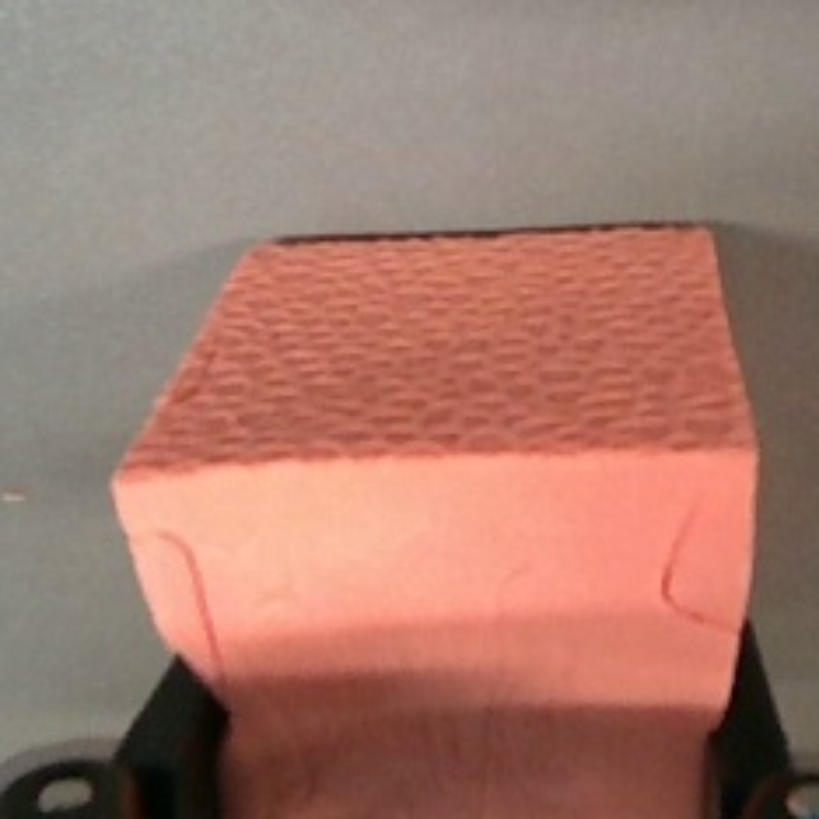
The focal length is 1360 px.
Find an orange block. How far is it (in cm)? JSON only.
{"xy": [435, 484], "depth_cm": 12.2}
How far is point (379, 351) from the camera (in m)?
0.14
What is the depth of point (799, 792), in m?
0.12
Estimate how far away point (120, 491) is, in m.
0.12
